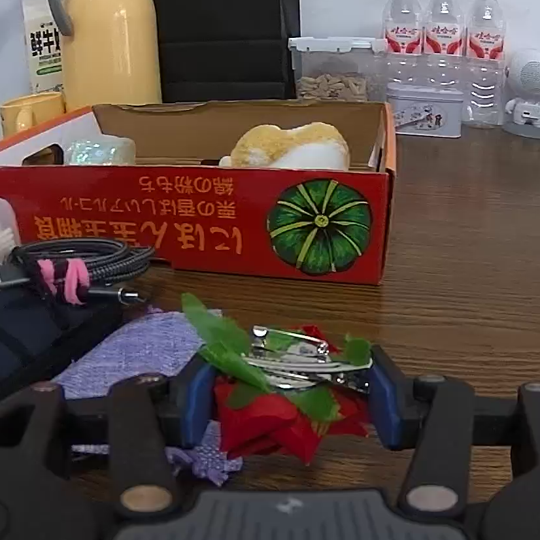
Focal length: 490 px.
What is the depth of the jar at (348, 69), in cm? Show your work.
Real size ≈ 12.5 cm
Edge pixels: (295, 69), (385, 69)
Size in pixels = 385 - 295 = 90 px
Depth = focal length · real size / size in pixels = 490 · 12.5 / 90 = 68.1 cm
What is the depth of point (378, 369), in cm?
11.7
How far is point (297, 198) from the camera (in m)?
0.269
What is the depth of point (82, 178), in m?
0.285
